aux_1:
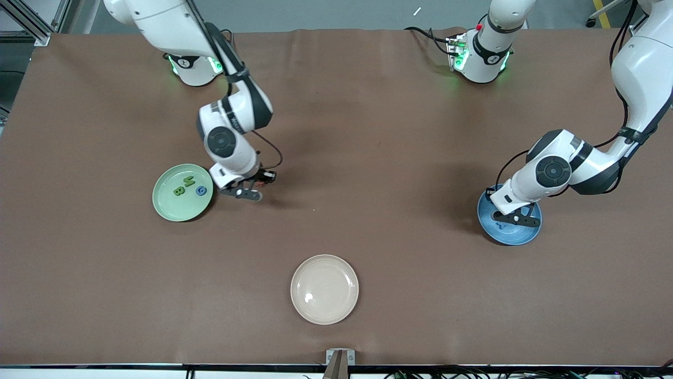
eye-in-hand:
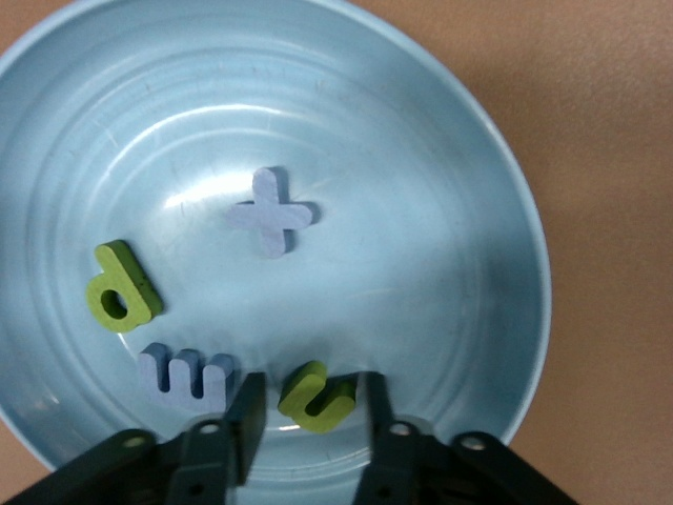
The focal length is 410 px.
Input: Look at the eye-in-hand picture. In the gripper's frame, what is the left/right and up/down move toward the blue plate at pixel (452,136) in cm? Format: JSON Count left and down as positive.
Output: {"left_cm": -4.3, "down_cm": -10.1}
